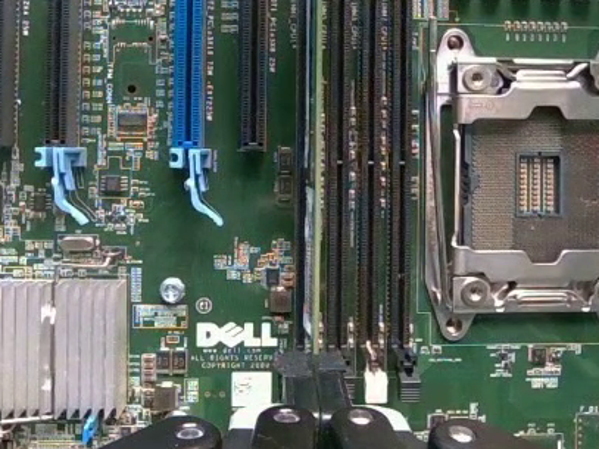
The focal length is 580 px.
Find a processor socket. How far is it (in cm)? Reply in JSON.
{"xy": [546, 184], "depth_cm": 19.3}
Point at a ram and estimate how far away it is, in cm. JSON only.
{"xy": [318, 134], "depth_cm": 18.5}
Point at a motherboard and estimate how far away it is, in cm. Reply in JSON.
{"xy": [181, 311], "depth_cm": 18.9}
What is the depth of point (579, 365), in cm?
19.5
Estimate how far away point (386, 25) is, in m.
0.19
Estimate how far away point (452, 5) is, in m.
0.20
